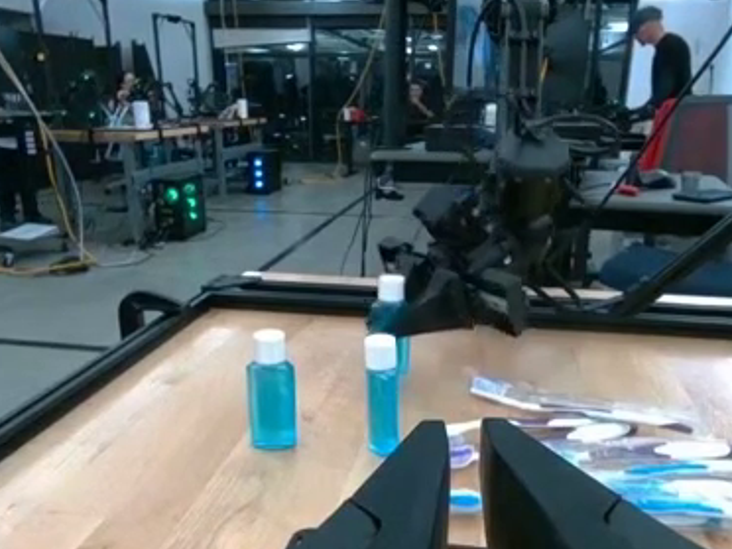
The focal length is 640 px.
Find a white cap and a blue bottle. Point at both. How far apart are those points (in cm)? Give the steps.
White cap: at (380, 343), depth ≈ 45.3 cm
Blue bottle: at (270, 372), depth ≈ 46.3 cm
Gap in the image plane ≈ 8.3 cm
Depth gap = 46.3 - 45.3 = 1.0 cm
Distance = sqrt(gap in the image plane^2 + depth gap^2) = sqrt(8.3^2 + 1.0^2) = 8.4 cm
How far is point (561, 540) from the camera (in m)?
0.07
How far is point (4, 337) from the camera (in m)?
3.08
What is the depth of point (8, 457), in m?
0.47
